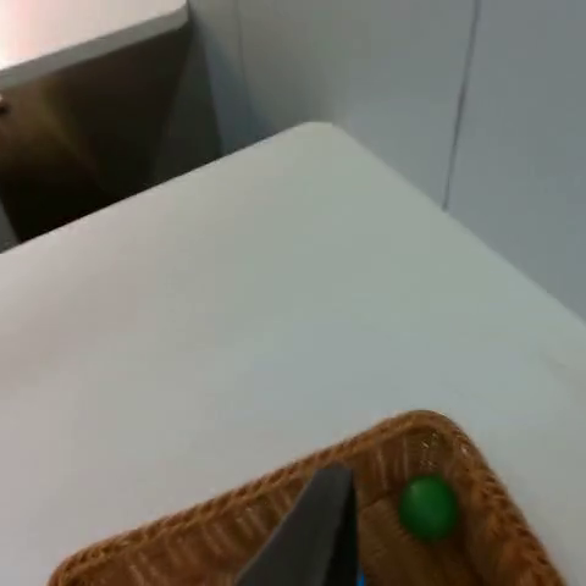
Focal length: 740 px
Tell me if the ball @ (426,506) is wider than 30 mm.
yes
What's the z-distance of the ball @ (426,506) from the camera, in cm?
approx. 52.9 cm
